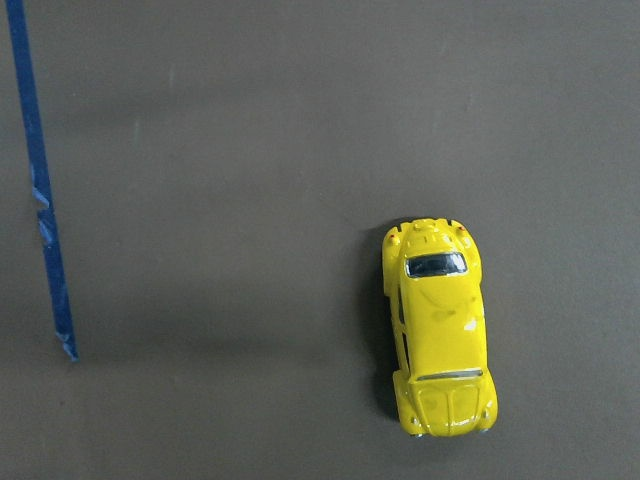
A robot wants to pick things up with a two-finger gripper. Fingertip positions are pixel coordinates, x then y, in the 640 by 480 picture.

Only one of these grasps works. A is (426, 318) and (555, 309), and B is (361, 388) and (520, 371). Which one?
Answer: B

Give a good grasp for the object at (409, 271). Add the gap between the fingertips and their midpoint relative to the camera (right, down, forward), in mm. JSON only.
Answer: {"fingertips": [[369, 329], [496, 315]], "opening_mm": 63, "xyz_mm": [56, 42, 232]}

